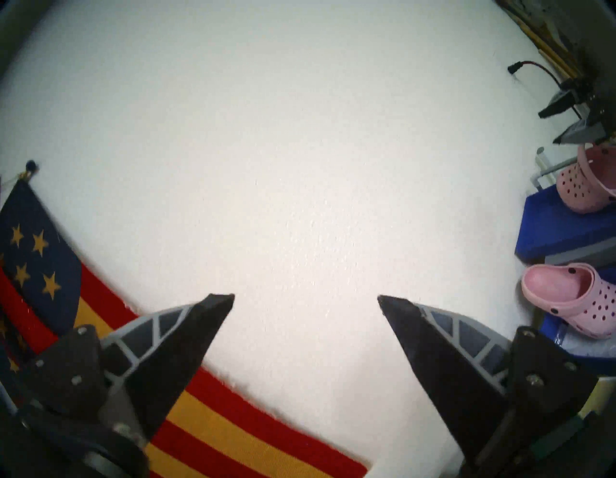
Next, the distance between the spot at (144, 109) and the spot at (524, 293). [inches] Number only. 29.5
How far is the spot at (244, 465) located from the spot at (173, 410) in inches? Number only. 5.1
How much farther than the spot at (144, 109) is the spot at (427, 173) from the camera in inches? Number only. 4.1
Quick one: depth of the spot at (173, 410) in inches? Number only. 10.4
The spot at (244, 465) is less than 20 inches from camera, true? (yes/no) Yes.
